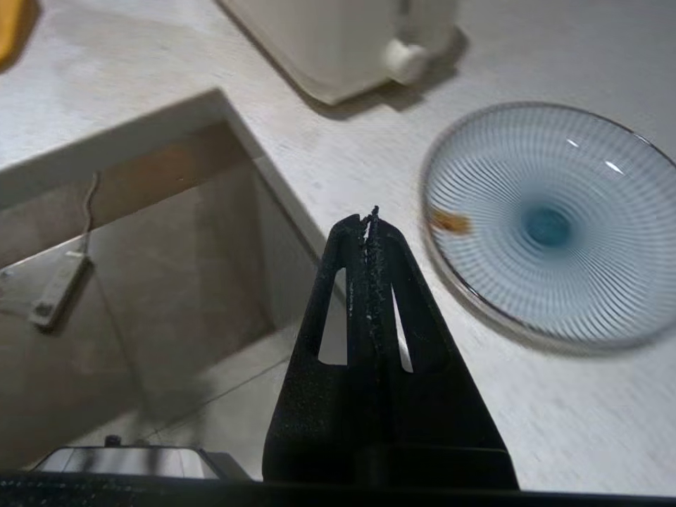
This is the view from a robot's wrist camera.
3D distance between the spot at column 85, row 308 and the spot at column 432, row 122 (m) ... 1.13
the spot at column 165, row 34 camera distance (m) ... 0.40
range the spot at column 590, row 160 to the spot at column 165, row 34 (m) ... 0.37
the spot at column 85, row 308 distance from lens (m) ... 1.17
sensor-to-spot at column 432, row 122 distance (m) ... 0.36
